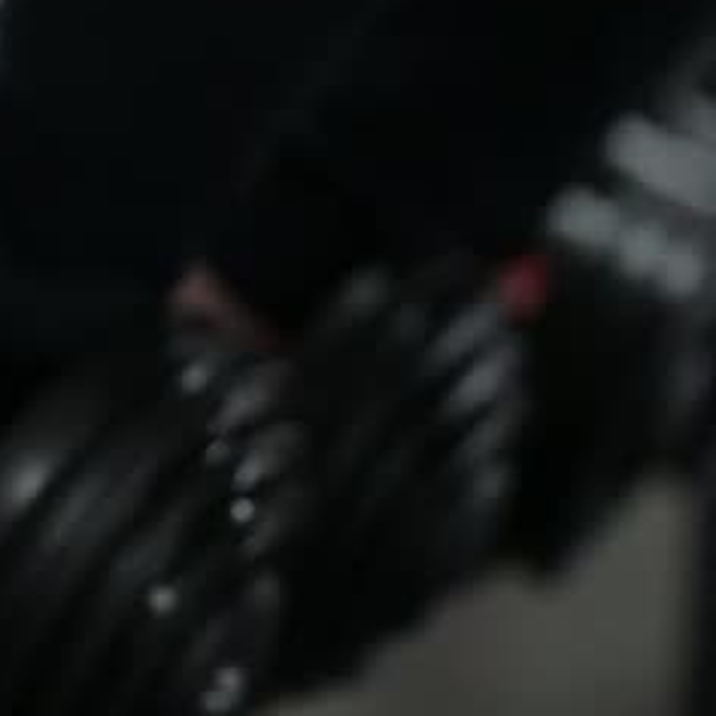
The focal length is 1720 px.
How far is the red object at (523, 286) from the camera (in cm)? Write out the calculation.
Edge pixels: (524, 254), (524, 318)
Real span ≈ 3.1 cm
Span in pixels = 318 - 254 = 64 px
Depth = focal length × real span / span in pixels = 1720 × 3.1 / 64 = 83.3 cm
